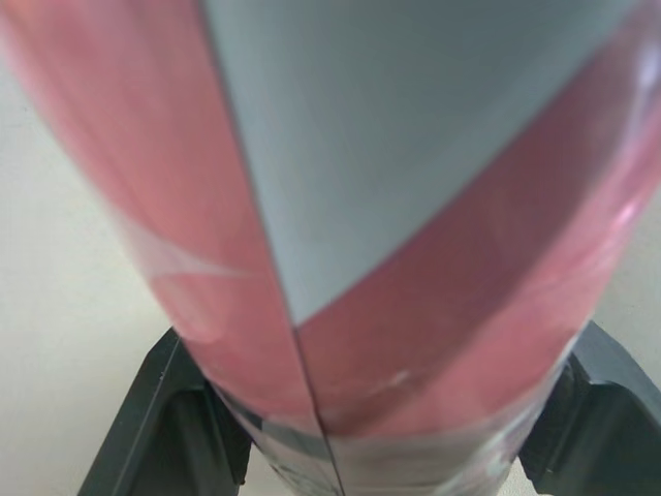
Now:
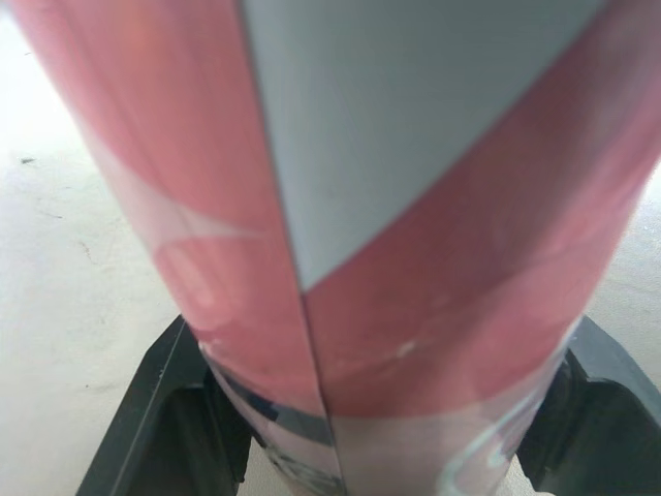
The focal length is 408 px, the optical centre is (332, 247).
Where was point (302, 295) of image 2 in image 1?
moved
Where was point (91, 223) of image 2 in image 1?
out of view
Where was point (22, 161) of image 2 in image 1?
out of view
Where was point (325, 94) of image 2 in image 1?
out of view
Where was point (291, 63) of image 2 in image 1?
out of view
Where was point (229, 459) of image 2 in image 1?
on the gripper
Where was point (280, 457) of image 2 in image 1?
on the gripper
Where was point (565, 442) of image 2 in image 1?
on the gripper
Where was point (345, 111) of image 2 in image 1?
out of view
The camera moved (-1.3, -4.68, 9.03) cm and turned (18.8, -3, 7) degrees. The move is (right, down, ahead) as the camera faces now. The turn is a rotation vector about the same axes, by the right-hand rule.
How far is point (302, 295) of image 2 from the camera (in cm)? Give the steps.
In image 1: it moved, so can't triangulate
Depth by eye ≈ 5.1 cm
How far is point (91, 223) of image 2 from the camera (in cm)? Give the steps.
In image 1: out of view, so can't triangulate
Depth by eye ≈ 15.7 cm
